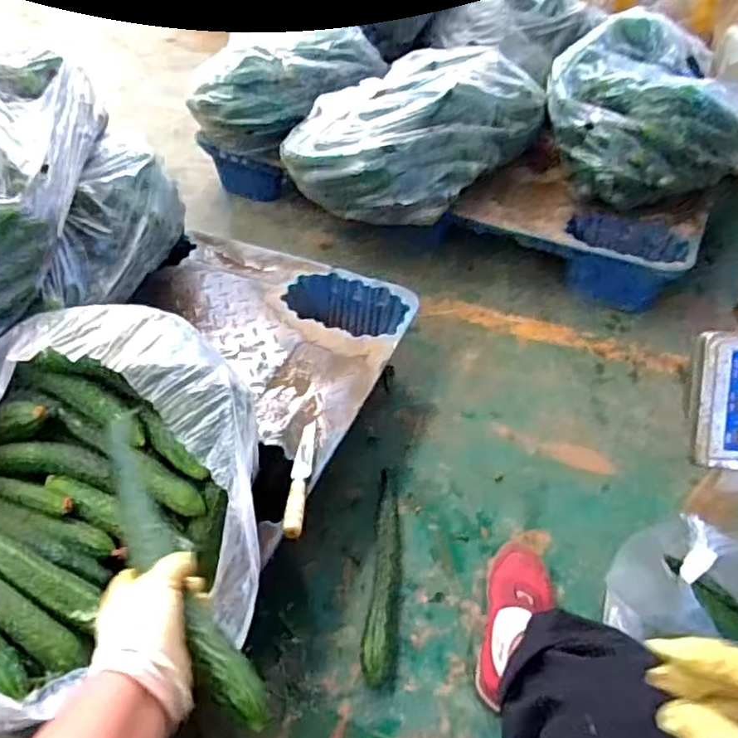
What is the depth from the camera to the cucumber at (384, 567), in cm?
93.1
